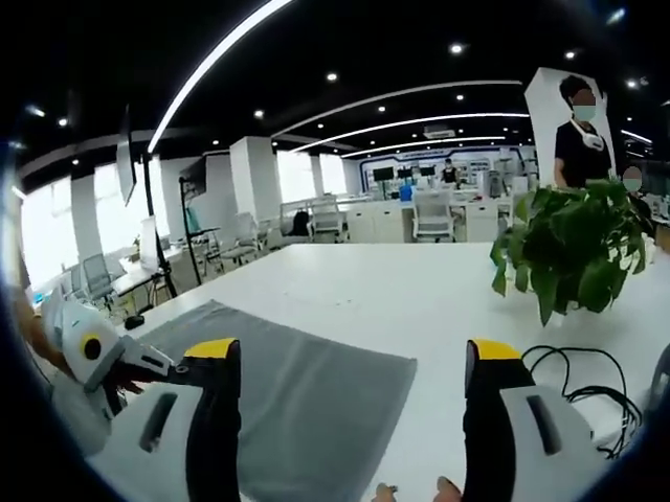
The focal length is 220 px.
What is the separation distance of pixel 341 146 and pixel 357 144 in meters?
0.455

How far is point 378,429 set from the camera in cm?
21.7

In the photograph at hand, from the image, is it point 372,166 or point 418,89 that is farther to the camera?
point 372,166

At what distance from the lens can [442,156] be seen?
560.8 cm

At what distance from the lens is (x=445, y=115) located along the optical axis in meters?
4.098

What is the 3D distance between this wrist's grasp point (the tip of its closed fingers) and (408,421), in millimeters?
221

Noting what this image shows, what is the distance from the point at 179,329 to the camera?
48.7 cm

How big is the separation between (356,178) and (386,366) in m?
6.037

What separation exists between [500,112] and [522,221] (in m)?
5.379

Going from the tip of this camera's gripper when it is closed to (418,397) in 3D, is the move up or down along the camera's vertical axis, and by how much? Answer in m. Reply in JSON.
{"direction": "down", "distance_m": 0.174}

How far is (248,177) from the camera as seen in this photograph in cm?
419.6

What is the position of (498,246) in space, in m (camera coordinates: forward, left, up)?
(0.477, -0.395, -0.006)

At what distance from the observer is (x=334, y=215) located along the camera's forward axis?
10.333 feet

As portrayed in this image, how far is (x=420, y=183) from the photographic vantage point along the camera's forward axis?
3.264 m

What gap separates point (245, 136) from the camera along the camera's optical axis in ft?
13.618

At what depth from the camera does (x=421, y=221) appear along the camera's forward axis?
2.611 meters

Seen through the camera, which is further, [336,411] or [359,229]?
[359,229]

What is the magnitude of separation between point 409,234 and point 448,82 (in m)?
2.799

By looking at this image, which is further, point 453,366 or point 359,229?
point 359,229

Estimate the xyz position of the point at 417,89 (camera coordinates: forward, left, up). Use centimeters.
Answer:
(310.2, -126.3, 276.0)

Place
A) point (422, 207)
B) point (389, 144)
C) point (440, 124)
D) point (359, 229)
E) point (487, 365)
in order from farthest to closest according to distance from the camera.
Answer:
point (389, 144) > point (440, 124) > point (359, 229) > point (422, 207) > point (487, 365)

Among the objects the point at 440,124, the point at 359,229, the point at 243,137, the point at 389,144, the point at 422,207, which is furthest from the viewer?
the point at 389,144

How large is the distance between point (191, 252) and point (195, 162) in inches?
34.93

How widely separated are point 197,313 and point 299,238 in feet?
7.628

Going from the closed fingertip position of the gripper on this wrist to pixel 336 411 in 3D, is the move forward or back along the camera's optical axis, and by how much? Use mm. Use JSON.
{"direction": "forward", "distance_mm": 130}

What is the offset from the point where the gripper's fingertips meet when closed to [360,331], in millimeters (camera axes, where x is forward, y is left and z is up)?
(328, -20, -133)

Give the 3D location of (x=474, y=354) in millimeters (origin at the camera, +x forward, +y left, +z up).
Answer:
(82, -60, -51)
